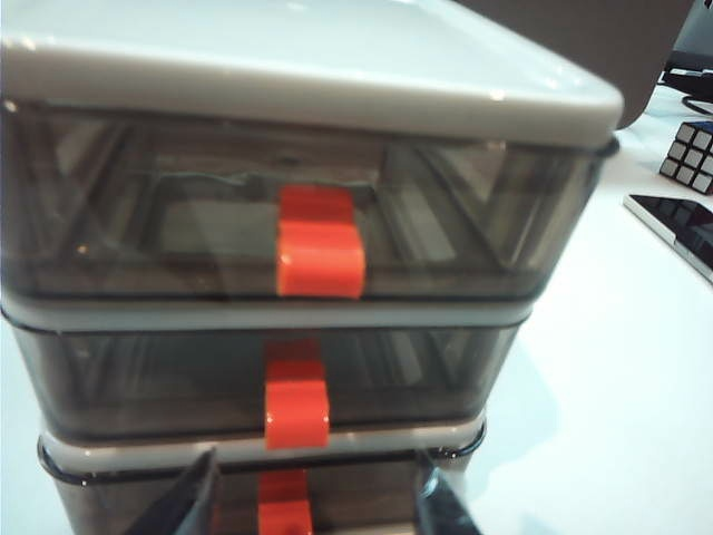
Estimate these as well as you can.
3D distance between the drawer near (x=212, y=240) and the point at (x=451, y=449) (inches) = 4.2
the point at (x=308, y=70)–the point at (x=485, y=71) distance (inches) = 1.7
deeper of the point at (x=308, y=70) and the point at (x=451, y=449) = point at (x=451, y=449)
